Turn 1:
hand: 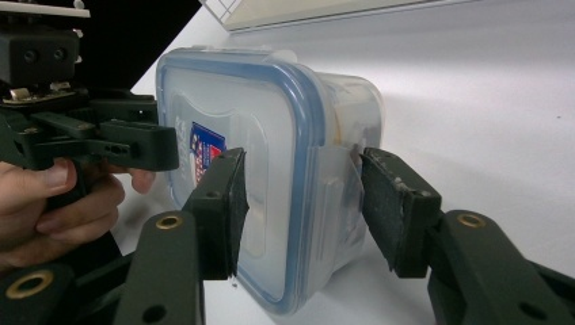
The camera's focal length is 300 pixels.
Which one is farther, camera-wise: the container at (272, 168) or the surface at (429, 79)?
the surface at (429, 79)
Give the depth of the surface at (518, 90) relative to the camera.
roughly 0.134m
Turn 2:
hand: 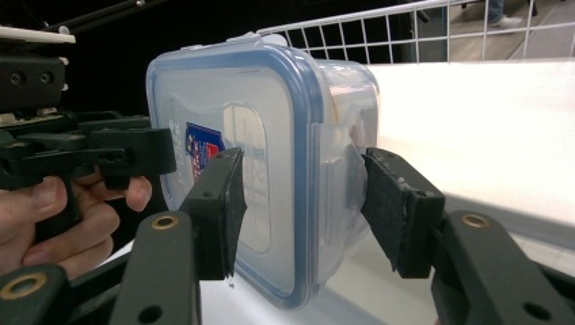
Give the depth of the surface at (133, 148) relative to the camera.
roughly 0.143m
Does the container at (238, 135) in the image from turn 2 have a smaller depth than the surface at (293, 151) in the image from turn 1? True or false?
false
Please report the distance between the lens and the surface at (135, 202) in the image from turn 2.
roughly 0.189m
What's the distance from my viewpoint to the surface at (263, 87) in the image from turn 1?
roughly 0.091m
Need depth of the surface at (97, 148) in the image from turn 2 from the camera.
roughly 0.145m
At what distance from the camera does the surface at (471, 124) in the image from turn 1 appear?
roughly 0.139m
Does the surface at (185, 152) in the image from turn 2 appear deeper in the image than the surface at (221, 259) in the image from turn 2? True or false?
true
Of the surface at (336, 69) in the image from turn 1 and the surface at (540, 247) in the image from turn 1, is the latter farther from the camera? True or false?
false
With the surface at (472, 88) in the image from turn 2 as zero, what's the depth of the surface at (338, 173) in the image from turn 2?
roughly -0.125m
